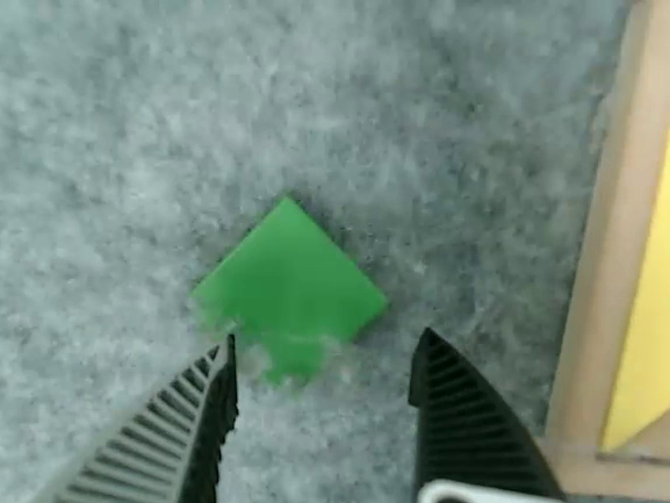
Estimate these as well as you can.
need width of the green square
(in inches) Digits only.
1.3
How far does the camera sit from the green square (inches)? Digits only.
5.1
